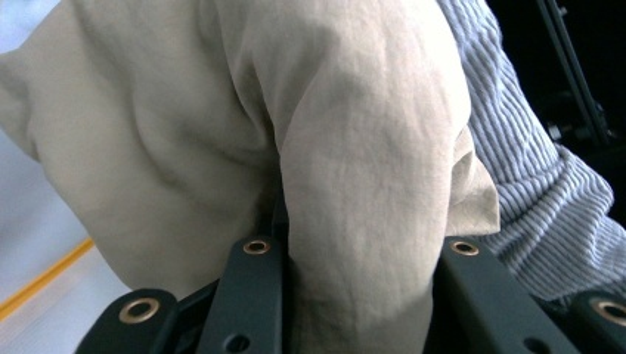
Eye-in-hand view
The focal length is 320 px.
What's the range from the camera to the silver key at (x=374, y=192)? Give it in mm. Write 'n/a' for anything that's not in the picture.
n/a
If I'm looking through this camera, how far away is the spot at (x=386, y=192)? Give it in mm.
Around 66 mm.
Between the spot at (x=107, y=213) and the spot at (x=160, y=189), what's the distance? Give it in mm.
Around 17 mm.
Roughly how far is the beige cloth at (x=332, y=148) from the spot at (x=324, y=173) in the actual scene? Give it in mm. Write 'n/a' for anything that's not in the picture.
Around 6 mm.
